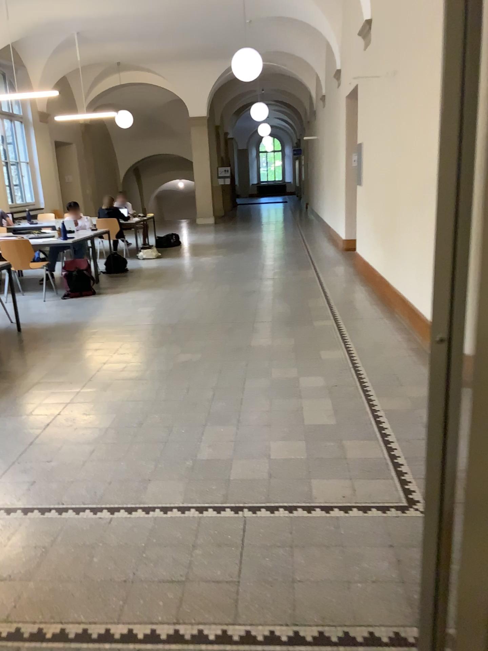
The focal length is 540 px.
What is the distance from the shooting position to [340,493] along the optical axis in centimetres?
255

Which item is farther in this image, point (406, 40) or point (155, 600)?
point (406, 40)

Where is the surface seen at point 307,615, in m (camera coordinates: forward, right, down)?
(1.85, 0.22, 1.01)

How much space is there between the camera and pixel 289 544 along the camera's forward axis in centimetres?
221

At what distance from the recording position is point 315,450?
2967 mm

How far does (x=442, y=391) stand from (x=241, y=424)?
7.25ft

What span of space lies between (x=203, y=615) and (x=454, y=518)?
3.62ft

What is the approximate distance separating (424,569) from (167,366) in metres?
3.24

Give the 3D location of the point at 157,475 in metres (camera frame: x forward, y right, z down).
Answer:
(2.77, -0.44, 0.80)

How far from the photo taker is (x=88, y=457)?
2977 millimetres

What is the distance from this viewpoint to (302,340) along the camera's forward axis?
4.81 metres

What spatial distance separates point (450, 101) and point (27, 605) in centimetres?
206

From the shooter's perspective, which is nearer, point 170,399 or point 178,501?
point 178,501

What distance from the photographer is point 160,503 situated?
2.53 meters

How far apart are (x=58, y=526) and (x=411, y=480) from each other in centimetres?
164

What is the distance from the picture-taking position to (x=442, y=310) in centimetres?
115

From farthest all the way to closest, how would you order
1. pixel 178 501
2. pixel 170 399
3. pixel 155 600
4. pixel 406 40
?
pixel 406 40 > pixel 170 399 > pixel 178 501 > pixel 155 600

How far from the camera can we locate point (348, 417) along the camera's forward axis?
3.35 meters

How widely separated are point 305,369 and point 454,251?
3.14m

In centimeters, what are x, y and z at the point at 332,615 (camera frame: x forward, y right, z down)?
(185, 31, 101)

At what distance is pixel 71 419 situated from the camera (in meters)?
3.46

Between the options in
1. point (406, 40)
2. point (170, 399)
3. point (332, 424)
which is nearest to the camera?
point (332, 424)
